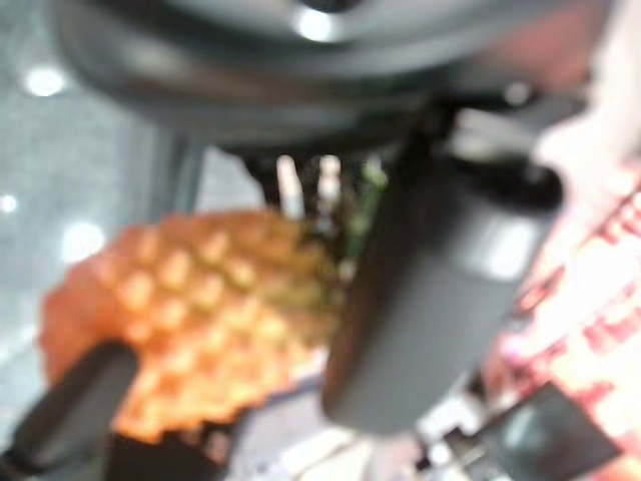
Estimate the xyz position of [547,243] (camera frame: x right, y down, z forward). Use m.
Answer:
(0.035, -0.002, 0.050)

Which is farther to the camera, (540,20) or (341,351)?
(341,351)

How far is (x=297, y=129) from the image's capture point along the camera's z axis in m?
0.06

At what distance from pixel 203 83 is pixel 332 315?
110 millimetres

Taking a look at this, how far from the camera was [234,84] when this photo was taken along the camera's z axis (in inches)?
1.78

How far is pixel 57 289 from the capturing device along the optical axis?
13.3 centimetres

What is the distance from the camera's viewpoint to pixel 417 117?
5.4cm

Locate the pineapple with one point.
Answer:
(189, 317)

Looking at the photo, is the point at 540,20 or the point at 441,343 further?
the point at 441,343

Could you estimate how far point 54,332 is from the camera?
0.13 meters

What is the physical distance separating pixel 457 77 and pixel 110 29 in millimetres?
50

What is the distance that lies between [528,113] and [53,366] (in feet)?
0.59

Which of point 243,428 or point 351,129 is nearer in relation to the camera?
point 351,129

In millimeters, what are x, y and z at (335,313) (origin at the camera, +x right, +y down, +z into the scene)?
(0, 28, 139)

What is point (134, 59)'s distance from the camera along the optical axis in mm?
39

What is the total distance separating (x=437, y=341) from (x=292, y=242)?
8.7 cm

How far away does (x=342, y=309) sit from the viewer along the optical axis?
0.09 metres

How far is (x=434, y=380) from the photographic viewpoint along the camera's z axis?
0.232 feet
